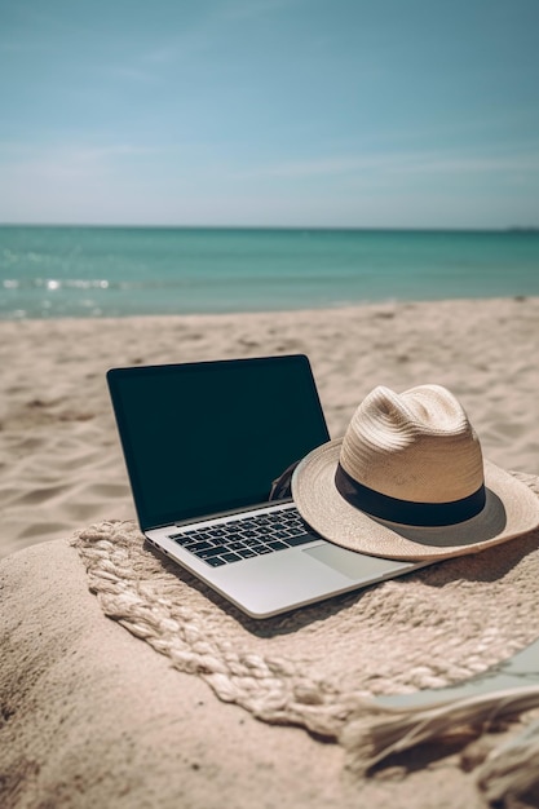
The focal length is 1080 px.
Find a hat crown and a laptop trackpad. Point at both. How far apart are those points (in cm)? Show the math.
Hat crown: pixel (414, 446), depth ≈ 132.2 cm
Laptop trackpad: pixel (356, 562), depth ≈ 129.7 cm
Gap in the image plane ≈ 15.7 cm
Depth gap = 132.2 - 129.7 = 2.5 cm
Distance = √(gap in the image plane² + depth gap²) = √(15.7² + 2.5²) = 15.9 cm
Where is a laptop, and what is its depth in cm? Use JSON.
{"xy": [232, 478], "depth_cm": 152.5}
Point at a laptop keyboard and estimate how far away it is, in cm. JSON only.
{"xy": [246, 536], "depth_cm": 138.1}
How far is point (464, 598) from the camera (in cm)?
124.4
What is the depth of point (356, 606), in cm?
123.5
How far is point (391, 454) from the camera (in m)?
1.328
